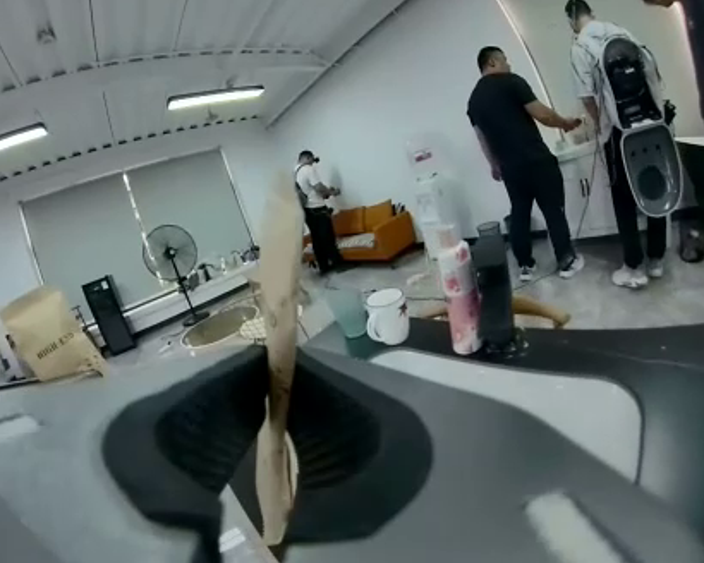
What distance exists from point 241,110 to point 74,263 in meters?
3.761

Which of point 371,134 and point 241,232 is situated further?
point 241,232

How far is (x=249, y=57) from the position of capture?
6.677 ft

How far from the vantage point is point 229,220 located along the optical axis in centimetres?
414.6

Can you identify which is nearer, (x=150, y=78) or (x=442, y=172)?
(x=150, y=78)

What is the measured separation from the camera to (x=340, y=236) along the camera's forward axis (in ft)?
13.336

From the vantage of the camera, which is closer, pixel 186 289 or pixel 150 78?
pixel 150 78

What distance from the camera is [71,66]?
81.4 cm

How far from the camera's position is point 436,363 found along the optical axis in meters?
0.492

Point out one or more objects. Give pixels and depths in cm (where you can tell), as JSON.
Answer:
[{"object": "cup", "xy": [347, 311], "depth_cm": 61.4}, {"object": "bottle", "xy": [462, 290], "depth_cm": 42.8}, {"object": "mug", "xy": [387, 318], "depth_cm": 52.9}, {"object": "basin", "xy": [533, 407]}]

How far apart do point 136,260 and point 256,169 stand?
2.723 metres

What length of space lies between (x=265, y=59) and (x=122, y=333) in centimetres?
403.9

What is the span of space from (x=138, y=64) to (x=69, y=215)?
9.028 feet

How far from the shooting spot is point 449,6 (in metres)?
1.736

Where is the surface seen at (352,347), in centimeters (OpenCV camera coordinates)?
(0.4, 15.0, 61.3)

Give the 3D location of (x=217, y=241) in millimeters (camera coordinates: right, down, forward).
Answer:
(-2299, -635, 4029)

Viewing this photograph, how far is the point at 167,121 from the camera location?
262.4cm

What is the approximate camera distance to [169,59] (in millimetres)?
1455
